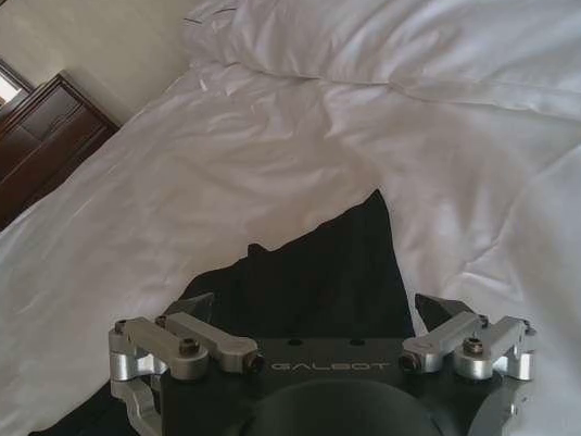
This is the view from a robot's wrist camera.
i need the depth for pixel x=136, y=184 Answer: 90.2 cm.
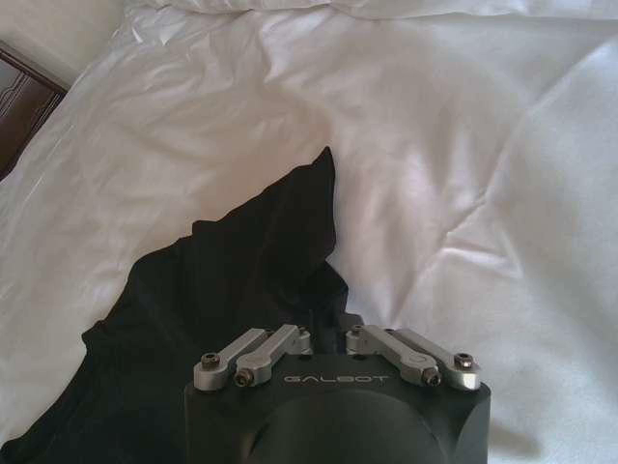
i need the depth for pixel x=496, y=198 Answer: 20.0 cm.
